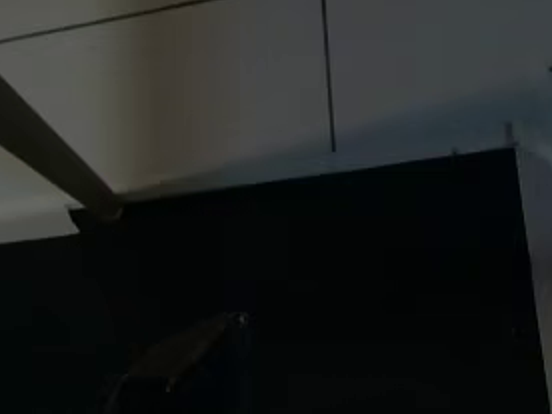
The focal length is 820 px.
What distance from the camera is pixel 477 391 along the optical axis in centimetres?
62.0

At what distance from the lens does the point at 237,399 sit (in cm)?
10.2

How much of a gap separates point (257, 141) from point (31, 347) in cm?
27.6

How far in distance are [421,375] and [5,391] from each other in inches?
15.07

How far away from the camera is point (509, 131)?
25.41 inches

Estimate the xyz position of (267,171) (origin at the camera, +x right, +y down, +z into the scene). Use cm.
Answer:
(-0.5, -3.1, 72.7)

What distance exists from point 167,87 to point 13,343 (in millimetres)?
271

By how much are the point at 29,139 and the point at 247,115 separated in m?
0.196

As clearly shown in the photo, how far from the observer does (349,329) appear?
0.668 meters

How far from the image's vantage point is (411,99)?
0.686 metres

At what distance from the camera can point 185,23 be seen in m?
0.795

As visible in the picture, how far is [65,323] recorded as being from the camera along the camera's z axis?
770 millimetres

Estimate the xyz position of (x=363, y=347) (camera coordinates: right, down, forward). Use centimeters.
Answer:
(7.2, 11.4, 66.1)

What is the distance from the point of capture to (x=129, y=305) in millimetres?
750

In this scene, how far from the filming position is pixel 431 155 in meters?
0.669

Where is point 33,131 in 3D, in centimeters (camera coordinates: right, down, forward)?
(-16.9, -5.3, 62.7)

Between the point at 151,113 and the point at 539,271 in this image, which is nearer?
the point at 539,271

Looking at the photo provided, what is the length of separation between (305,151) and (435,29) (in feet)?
0.500

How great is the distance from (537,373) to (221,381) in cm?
55.9
